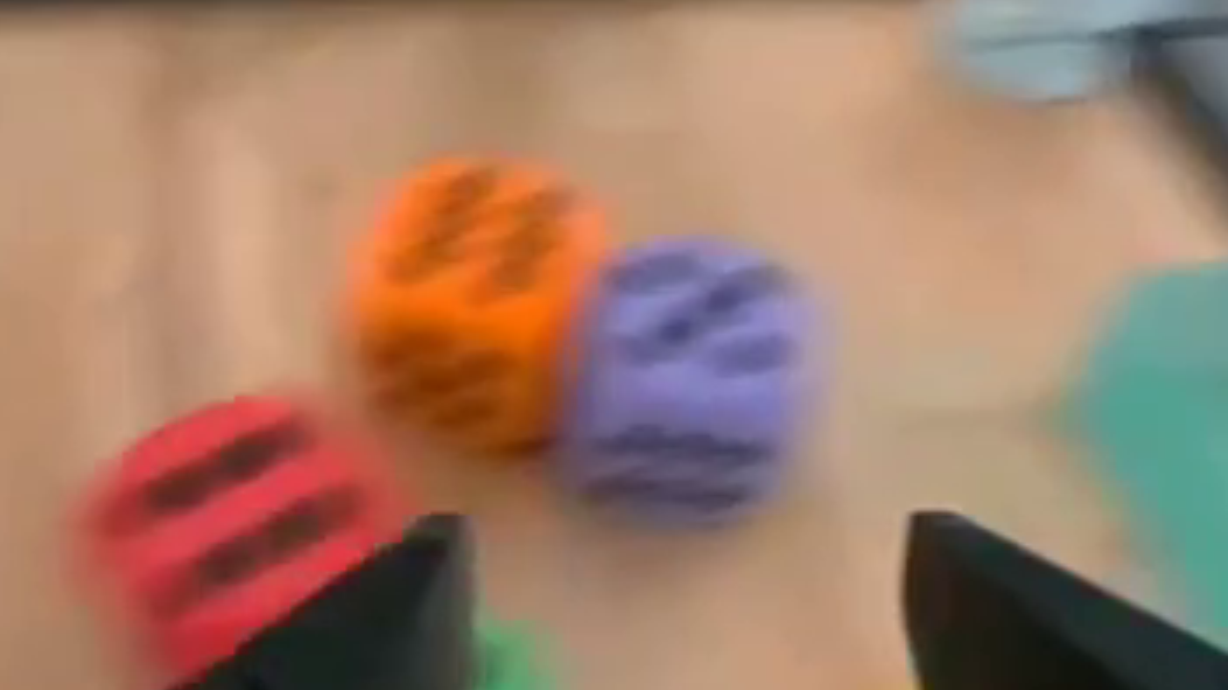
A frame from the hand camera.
1. If you sort the orange die at (470, 288) and the purple die at (683, 376) by negative x ascending, which is at index 0, the purple die at (683, 376) or the orange die at (470, 288)?
The purple die
2. If the arm was aimed at the purple die at (683, 376) but stopped at the orange die at (470, 288), on which side of its target did it miss, right or left?
Left
